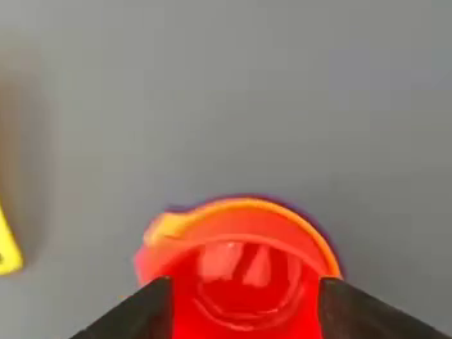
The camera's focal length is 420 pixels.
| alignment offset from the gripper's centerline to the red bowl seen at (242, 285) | Right: 5 mm, then down: 38 mm. |
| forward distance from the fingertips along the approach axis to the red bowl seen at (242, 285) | 74 mm. |
